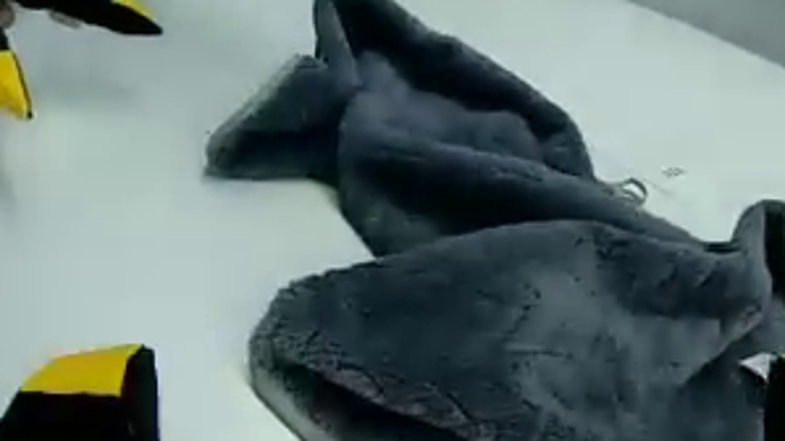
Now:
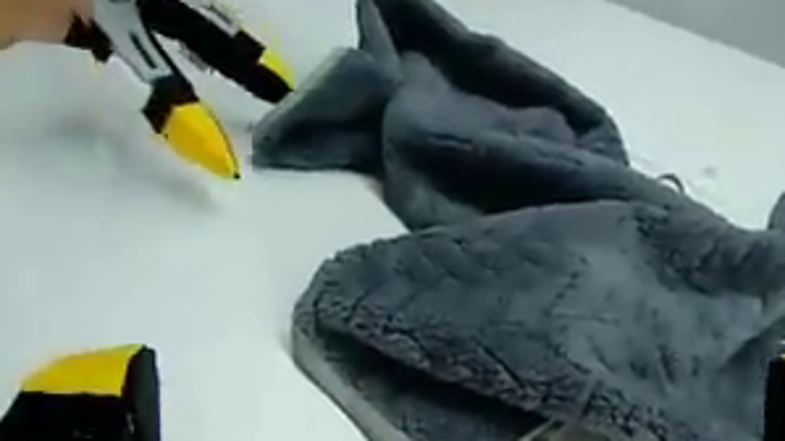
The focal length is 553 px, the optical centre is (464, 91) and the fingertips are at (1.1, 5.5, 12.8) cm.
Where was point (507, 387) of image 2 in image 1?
[461, 423]
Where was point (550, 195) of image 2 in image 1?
[507, 215]
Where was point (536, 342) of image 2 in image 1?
[489, 380]
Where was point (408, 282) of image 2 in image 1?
[361, 316]
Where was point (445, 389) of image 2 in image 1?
[399, 422]
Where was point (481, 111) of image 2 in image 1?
[440, 115]
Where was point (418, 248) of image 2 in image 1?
[372, 279]
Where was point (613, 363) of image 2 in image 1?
[566, 397]
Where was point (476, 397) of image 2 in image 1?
[431, 430]
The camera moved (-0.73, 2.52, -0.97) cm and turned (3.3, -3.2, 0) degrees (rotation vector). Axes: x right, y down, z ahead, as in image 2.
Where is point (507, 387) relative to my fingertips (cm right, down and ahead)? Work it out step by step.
Match in image 1: (461, 423)
Lens distortion: too large to triangulate
Estimated depth ≈ 17.8 cm
Right of the camera ≈ 1.6 cm
Down from the camera ≈ 10.6 cm
Offset = (right, down, depth) − fingertips = (1.6, 10.6, 17.8) − (1.1, 5.5, 12.8) = (0.5, 5.1, 5.0) cm
If I closed now, would that point be between the fingertips? no
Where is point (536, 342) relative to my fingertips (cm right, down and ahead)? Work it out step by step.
Match in image 1: (489, 380)
Lens distortion: too large to triangulate
Estimated depth ≈ 18.8 cm
Right of the camera ≈ 2.7 cm
Down from the camera ≈ 9.3 cm
Offset = (right, down, depth) − fingertips = (2.7, 9.3, 18.8) − (1.1, 5.5, 12.8) = (1.6, 3.8, 6.0) cm
If I closed now, would that point be between the fingertips? no
